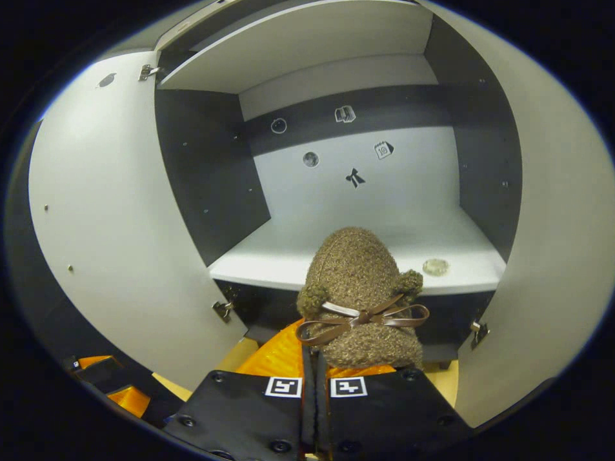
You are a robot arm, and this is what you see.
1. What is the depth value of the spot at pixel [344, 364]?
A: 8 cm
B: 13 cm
A
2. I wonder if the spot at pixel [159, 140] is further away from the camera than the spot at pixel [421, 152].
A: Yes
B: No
B
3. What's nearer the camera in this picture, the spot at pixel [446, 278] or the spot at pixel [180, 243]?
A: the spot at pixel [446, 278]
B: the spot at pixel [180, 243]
A
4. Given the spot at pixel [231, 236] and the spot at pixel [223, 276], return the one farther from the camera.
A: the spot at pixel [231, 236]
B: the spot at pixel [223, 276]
A
